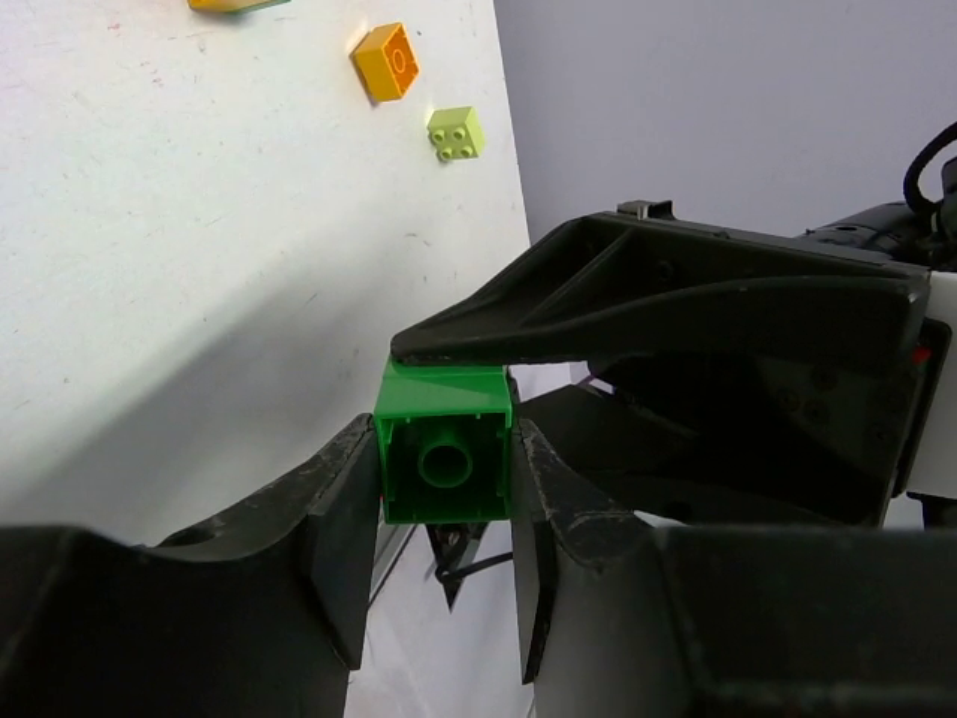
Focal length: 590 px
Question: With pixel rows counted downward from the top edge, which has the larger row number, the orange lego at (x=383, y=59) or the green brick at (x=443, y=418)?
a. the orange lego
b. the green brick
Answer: b.

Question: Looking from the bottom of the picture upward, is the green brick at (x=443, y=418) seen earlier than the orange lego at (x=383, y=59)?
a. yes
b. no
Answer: a.

